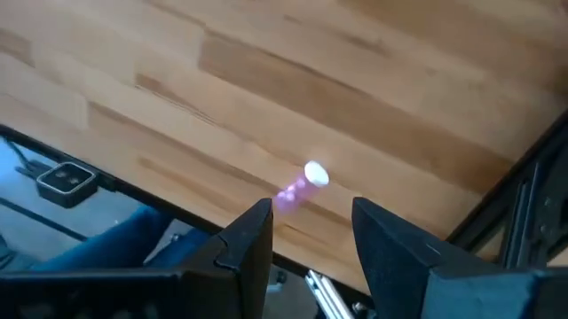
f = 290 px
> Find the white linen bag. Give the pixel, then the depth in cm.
Not found
> Is a pink bottle visible?
Yes
